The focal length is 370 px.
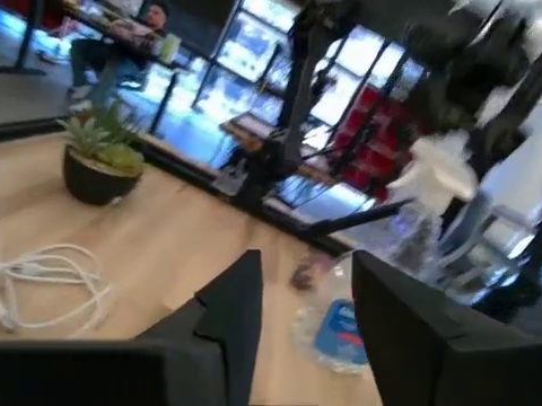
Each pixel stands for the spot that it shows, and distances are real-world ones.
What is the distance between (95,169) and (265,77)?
11.524ft

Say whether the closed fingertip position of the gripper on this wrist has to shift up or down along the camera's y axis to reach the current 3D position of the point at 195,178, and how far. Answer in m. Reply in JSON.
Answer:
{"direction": "up", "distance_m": 0.068}

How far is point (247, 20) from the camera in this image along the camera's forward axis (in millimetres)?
3661

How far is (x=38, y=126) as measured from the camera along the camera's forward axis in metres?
0.607

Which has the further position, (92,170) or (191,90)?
(191,90)

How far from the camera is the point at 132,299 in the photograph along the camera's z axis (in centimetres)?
38.0

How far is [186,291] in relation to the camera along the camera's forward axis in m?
0.431

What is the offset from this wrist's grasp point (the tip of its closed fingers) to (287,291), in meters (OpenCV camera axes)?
(0.012, 0.108, 0.421)

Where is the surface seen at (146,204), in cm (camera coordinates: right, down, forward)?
(-19.3, 0.3, 57.0)

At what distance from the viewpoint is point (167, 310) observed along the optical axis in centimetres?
38.9

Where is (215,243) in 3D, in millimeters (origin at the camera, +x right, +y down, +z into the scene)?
(-85, 61, 561)

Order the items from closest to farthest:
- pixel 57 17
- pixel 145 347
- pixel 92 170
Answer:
pixel 145 347 < pixel 92 170 < pixel 57 17

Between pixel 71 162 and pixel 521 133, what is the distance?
0.583 metres

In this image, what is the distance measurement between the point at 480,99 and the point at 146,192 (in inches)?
19.95

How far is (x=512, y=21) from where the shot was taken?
1.558ft

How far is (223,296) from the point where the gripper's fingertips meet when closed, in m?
0.041

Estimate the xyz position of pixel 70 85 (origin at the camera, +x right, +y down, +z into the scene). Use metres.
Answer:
(-1.898, -1.117, 3.485)

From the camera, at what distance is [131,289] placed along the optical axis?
15.39 inches

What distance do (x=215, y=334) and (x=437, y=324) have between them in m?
0.038

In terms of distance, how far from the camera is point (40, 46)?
359.7 centimetres

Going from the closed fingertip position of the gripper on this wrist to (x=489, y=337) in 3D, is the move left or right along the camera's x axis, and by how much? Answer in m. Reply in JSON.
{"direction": "right", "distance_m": 0.024}

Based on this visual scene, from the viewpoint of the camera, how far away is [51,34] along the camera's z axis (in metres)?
3.594

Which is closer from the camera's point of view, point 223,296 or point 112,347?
point 112,347

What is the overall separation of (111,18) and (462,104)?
3645mm

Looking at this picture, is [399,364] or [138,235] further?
[138,235]

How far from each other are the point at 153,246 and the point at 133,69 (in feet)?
11.493

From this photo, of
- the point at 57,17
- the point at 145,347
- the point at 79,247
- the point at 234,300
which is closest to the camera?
the point at 145,347
